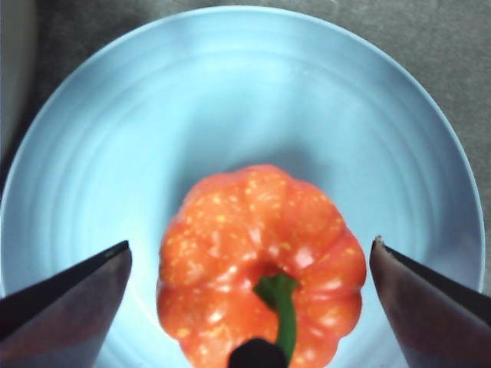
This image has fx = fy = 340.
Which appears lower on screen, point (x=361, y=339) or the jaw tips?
In the camera image, point (x=361, y=339) appears lower than the jaw tips.
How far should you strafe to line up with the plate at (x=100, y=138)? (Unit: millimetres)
For the fingers to line up with the plate at (x=100, y=138), the hand should shift 69 mm left.
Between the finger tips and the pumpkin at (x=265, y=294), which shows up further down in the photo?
The pumpkin at (x=265, y=294) is further down in the photo.
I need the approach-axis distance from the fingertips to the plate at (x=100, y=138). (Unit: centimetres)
The forward offset of the plate at (x=100, y=138) from the gripper's fingertips along the gripper's axis is 4.2 cm.
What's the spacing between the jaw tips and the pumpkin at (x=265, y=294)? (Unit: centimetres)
From the end effector fingertips to the pumpkin at (x=265, y=294) it is 3.2 cm.
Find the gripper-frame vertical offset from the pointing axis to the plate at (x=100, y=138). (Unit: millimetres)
The TCP, moving up or down in gripper coordinates to center on the plate at (x=100, y=138), needs to go 34 mm up.
